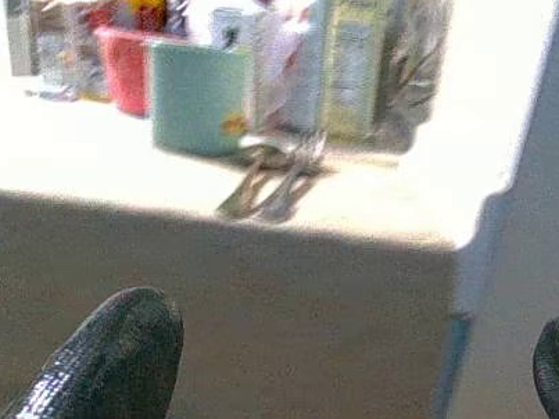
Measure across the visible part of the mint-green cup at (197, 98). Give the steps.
True span ≈ 6.8 cm
Endpoints: (150, 97), (243, 99)
Apparent span = √((243 - 150)² + (99 - 97)²) = 93 px
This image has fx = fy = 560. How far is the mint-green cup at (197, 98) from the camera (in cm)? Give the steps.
Distance from the camera = focal length · true span / apparent span = 560 · 6.8 / 93 = 40.9 cm
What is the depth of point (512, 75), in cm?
26.4
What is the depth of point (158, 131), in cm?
42.1
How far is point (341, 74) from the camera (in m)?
0.557
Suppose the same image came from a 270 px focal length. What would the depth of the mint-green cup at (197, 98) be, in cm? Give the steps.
Distance from the camera = focal length · true span / apparent span = 270 · 6.8 / 93 = 19.7 cm
